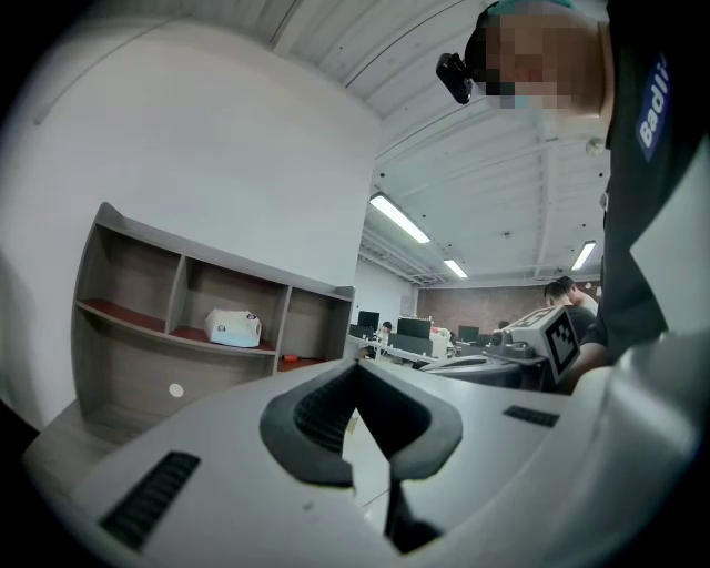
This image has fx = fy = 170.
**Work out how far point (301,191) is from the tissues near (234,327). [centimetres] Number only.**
59.6

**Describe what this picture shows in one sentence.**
A fisheye view from a gripper shows its dark jaws in front of a shelf unit holding a white package, with a person close by on the right and an office with desks and monitors in the background.

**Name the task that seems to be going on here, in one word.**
Manipulation

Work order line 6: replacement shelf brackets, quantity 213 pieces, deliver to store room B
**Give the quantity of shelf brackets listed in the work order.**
213 pieces

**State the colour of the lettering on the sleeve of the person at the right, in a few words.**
White

